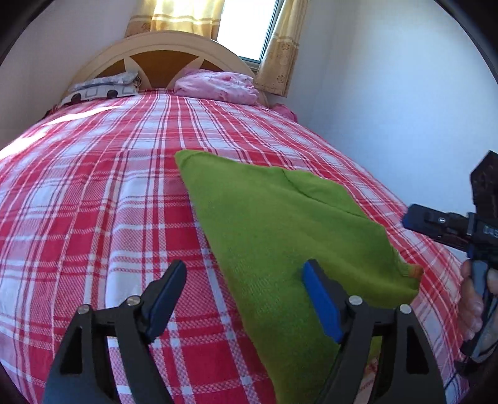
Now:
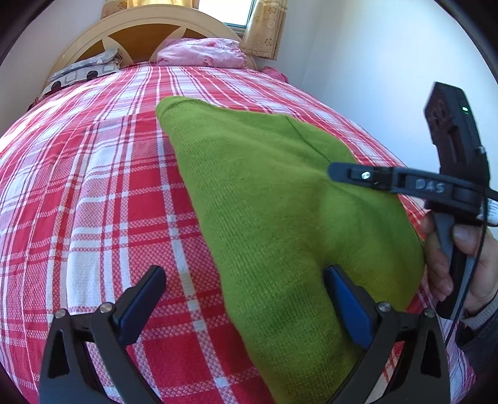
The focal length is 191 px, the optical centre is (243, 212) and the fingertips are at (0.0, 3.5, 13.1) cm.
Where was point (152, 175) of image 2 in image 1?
[185, 212]
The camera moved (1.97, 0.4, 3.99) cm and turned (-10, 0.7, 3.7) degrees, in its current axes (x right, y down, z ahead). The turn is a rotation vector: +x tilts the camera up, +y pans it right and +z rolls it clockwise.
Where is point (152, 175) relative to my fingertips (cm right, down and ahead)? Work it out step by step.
Match in image 1: (185, 212)
Lens distortion: too large to triangulate
Depth ≈ 17.5 cm
Right of the camera ≈ -9.1 cm
Down from the camera ≈ -3.7 cm
From the fingertips = (right, down, depth) − fingertips = (-9.1, -3.7, 17.5) − (0.0, 3.5, 13.1) = (-9.1, -7.2, 4.4) cm
Between the fingers? no
